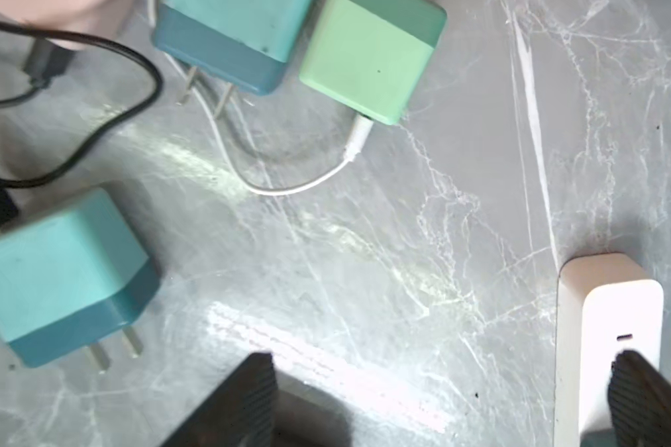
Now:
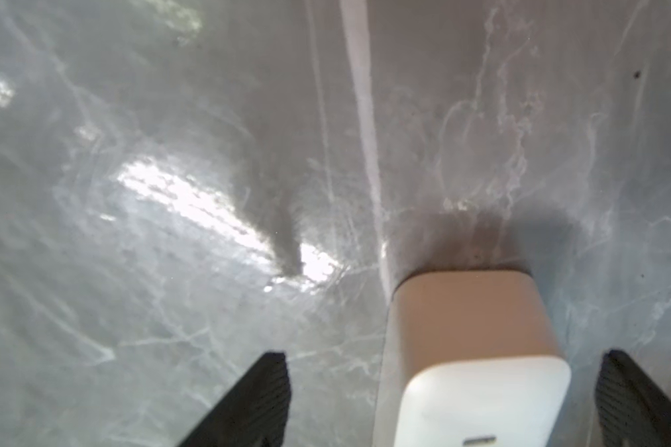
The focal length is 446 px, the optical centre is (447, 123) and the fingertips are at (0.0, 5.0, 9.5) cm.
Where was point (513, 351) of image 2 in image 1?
[631, 270]
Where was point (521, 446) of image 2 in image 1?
[647, 339]
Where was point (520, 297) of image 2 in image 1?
[626, 262]
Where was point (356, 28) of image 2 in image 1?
[535, 127]
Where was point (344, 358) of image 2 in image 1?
[537, 309]
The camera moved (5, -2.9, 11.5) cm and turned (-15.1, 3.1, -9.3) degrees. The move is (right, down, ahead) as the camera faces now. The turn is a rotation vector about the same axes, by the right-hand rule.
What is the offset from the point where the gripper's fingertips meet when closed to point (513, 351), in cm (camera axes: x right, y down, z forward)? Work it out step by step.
In image 1: (631, 270)
Lens distortion: small
Corrected for the turn = (631, 270) rotated by (15.1, -3.1, 9.3) degrees = (579, 170)
Shift in y = 170 - 351 = -181 px
Pixels from centre = 170 - 123 = 47 px
Depth = (focal length * move down - pixels from centre * move ahead) / shift = (446 * (-2.9) - 47 * 11.5) / (-181) = (-1293.4 - 540.5) / (-181) = -1833.9 / (-181) = 10.1 cm
Right of the camera: about 1.5 cm
Down from the camera: about 4.8 cm
From the fingertips = (right, down, depth) - fingertips = (1.5, 4.8, 10.1) - (0.0, 5.0, 9.5) = (1.5, -0.2, 0.6) cm
Between the fingers? maybe
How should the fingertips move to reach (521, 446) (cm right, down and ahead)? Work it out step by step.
In image 1: (647, 339)
Lens distortion: small
Corrected for the turn = (647, 339) rotated by (15.1, -3.1, 9.3) degrees = (578, 229)
Shift in y = 229 - 446 = -217 px
Pixels from centre = 229 - 123 = 106 px
Depth = (focal length * move down - pixels from centre * move ahead) / shift = (446 * (-2.9) - 106 * 11.5) / (-217) = (-1293.4 - 1219) / (-217) = -2512.4 / (-217) = 11.6 cm
Right of the camera: about 2.0 cm
Down from the camera: about 7.9 cm
From the fingertips = (right, down, depth) - fingertips = (2.0, 7.9, 11.6) - (0.0, 5.0, 9.5) = (2.0, 2.9, 2.1) cm
Between the fingers? no
